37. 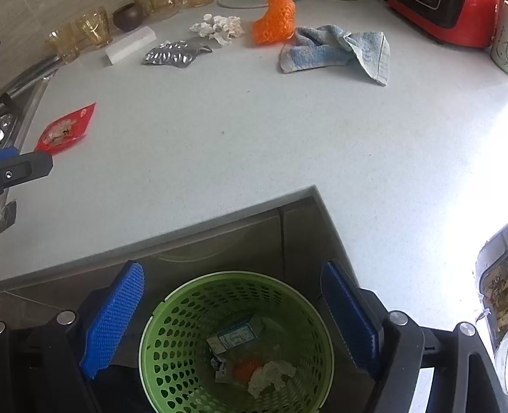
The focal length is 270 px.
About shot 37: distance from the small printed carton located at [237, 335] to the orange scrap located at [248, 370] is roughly 9.0 cm
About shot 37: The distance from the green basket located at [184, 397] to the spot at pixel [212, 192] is 34.9 cm.
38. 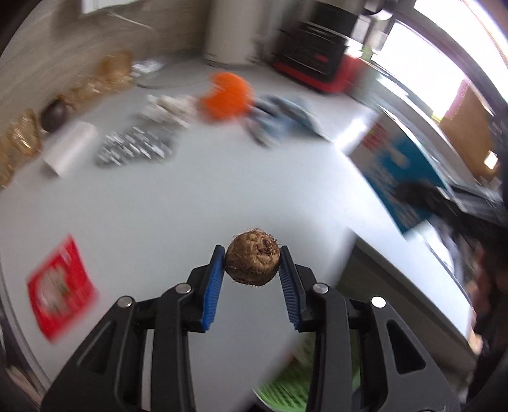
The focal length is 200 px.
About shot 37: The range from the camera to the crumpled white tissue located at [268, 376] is 46.0 cm.
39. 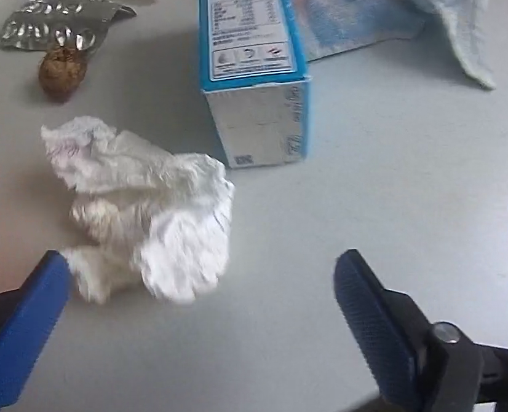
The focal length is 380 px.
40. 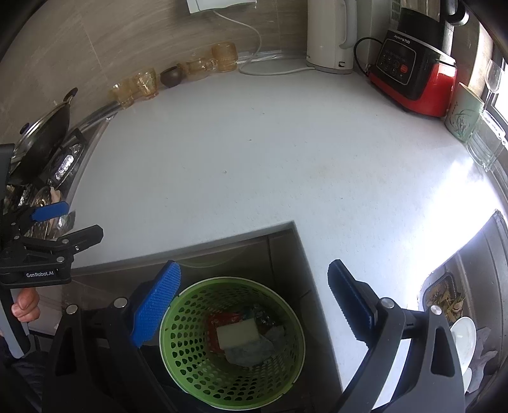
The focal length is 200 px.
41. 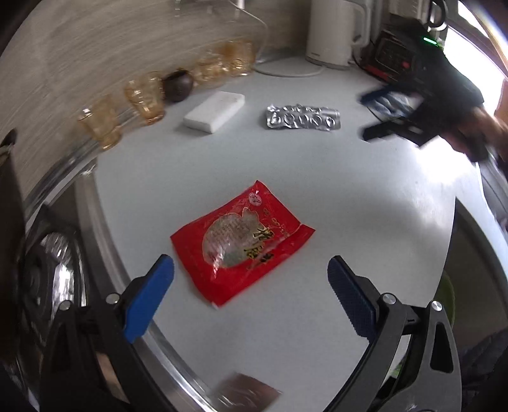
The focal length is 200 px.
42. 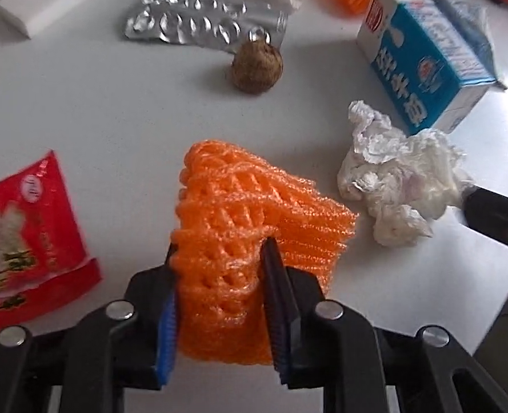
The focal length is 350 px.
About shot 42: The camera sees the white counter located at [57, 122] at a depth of 19.1 cm.
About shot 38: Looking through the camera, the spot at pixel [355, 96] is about 48.5 cm away.
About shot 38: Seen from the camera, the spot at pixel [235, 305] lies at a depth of 16.3 cm.
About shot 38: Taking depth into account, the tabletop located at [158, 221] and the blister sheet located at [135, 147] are 11.4 cm apart.
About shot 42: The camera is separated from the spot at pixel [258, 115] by 21.6 cm.
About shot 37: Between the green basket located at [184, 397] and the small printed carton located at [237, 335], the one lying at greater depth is the small printed carton.
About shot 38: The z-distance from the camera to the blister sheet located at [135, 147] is 21.9 cm.
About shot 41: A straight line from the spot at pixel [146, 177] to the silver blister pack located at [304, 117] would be 24.6 cm long.
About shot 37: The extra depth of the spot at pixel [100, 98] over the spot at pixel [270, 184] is 11.0 cm.
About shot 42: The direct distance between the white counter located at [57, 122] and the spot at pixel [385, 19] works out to 23.6 cm.
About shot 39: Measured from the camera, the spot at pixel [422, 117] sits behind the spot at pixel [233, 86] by 6.5 cm.
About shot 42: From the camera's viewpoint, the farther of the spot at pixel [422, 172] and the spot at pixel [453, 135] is the spot at pixel [453, 135].
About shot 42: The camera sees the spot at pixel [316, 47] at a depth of 25.1 cm.
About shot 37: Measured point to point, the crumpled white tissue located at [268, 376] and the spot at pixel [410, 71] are 58.4 cm apart.
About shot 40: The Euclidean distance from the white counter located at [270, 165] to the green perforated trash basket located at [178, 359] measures 40.2 cm.
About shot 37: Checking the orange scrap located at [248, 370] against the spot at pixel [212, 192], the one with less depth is the spot at pixel [212, 192].
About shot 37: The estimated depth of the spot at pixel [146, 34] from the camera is 39.8 cm.
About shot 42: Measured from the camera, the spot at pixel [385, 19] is 21.6 cm away.
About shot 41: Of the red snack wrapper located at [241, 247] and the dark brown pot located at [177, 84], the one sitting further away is the dark brown pot.
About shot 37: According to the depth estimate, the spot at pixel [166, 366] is 35.7 cm from the camera.
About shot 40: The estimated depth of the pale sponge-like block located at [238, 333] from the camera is 40.1 cm.
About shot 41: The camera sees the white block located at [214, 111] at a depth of 28.1 cm.
